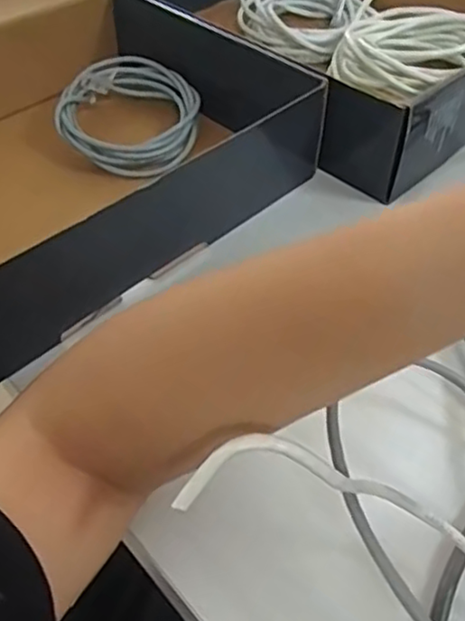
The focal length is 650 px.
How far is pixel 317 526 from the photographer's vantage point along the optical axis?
0.934 ft

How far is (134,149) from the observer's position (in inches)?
18.68

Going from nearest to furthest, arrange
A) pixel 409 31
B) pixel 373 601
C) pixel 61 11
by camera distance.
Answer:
pixel 373 601 → pixel 61 11 → pixel 409 31

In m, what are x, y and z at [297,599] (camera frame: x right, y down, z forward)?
(0.026, 0.116, 0.280)

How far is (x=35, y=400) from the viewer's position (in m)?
0.267

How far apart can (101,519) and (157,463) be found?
0.102 feet

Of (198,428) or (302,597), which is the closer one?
(198,428)

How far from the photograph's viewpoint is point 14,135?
513 millimetres

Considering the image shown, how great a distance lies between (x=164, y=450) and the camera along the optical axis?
0.808ft

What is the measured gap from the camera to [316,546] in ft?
0.930

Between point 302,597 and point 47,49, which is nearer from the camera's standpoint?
point 302,597

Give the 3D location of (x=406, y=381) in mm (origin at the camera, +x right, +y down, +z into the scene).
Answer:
(90, 36, 346)

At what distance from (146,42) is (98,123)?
17.5 cm

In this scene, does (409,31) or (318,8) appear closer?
(409,31)

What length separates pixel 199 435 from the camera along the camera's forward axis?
0.241 meters

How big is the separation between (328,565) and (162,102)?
0.403 m

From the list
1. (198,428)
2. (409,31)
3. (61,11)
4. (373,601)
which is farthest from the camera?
(409,31)

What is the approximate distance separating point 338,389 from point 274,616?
0.353 feet

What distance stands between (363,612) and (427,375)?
127 mm

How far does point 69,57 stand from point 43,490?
1.330ft

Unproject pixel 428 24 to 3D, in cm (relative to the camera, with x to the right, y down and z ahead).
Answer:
(17.6, -25.6, 56.0)

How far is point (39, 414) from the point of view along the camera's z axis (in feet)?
0.862

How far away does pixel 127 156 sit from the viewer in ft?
1.538
